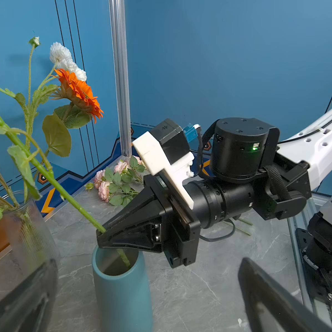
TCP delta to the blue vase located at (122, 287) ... 3.3 cm left, 16.2 cm down, 9.1 cm forward
